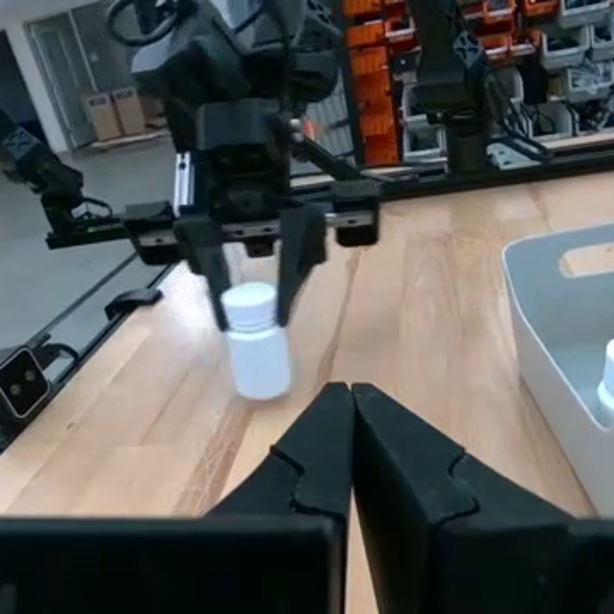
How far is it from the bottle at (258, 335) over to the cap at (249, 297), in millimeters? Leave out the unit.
25
